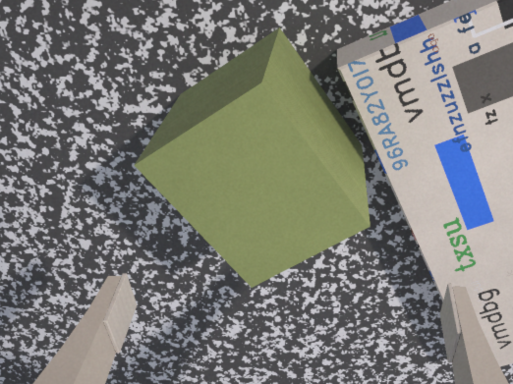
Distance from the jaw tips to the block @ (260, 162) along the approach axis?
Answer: 3.6 cm.
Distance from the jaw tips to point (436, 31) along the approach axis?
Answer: 7.6 cm.
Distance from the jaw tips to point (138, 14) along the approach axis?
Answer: 9.7 cm.
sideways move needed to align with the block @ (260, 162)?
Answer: Left by 1.0 cm.
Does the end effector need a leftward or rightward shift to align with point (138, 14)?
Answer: Left.
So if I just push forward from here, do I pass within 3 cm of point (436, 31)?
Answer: No.
